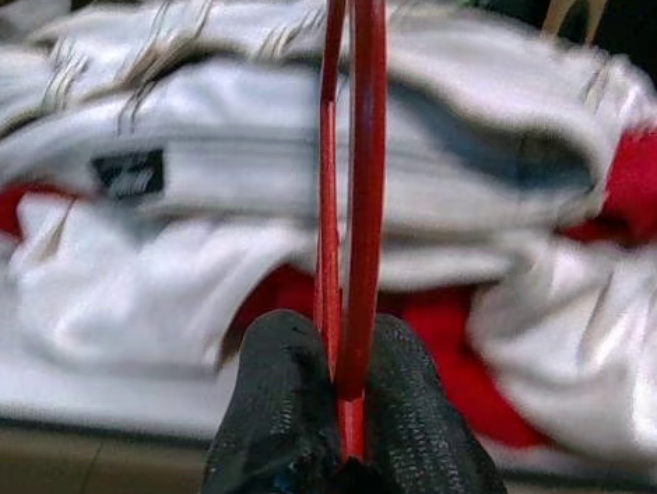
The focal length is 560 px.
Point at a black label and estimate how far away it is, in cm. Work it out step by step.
Position in the image: (130, 177)
Edges: (126, 153), (132, 201)
Size in pixels = sqrt((132 - 126)**2 + (201 - 153)**2) = 48 px
Real size ~ 2.2 cm
Distance = focal length * real size / size in pixels = 560 * 2.2 / 48 = 25.7 cm
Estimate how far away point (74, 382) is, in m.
0.250
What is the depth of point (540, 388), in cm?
22.7
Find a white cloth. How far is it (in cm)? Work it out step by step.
Position in the image: (608, 342)
Edges: (603, 244), (603, 456)
Size in pixels = 456 - 244 = 212 px
Real size ~ 8.6 cm
Distance = focal length * real size / size in pixels = 560 * 8.6 / 212 = 22.7 cm
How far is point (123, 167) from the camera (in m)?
0.261
